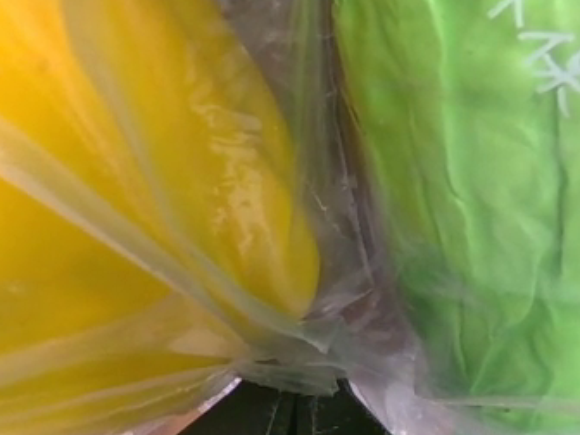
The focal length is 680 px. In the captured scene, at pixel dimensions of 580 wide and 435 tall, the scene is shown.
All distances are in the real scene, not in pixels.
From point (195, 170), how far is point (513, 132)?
0.167 feet

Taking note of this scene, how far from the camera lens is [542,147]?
0.10 meters

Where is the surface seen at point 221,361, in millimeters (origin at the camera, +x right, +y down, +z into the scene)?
(-12, 26, 122)

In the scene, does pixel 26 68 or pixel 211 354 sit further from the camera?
pixel 211 354

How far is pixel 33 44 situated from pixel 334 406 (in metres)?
0.07

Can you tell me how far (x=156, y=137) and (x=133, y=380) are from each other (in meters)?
0.05

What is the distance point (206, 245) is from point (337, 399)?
0.111 ft

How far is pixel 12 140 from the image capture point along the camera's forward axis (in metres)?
0.11

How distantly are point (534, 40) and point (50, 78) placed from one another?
0.07 m

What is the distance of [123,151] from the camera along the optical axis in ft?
0.35

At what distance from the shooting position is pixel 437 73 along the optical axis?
0.337 feet

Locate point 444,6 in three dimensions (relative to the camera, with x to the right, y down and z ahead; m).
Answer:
(0.023, -0.031, 0.099)

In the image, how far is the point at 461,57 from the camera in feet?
0.33

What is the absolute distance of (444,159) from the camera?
0.351 feet

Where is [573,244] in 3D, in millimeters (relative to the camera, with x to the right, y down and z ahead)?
(47, 4, 108)

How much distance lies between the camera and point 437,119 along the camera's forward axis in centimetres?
10.5

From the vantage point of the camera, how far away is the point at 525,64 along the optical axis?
3.89 inches

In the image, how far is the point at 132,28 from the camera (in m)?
0.10

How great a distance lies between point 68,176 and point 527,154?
72 millimetres
